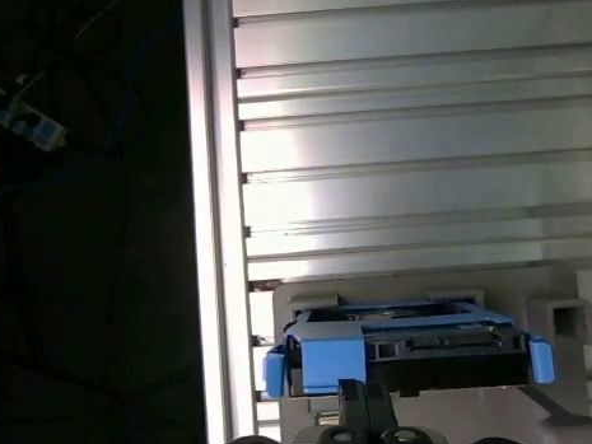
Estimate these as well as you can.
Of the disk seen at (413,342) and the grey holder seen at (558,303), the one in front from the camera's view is the disk.
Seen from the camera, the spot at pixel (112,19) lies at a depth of 124.2 cm.
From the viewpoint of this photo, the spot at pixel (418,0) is 36.7 cm away.
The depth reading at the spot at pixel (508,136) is 35.9 cm.
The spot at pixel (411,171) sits 36.4 cm from the camera.
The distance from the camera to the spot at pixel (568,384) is 34.6 cm.
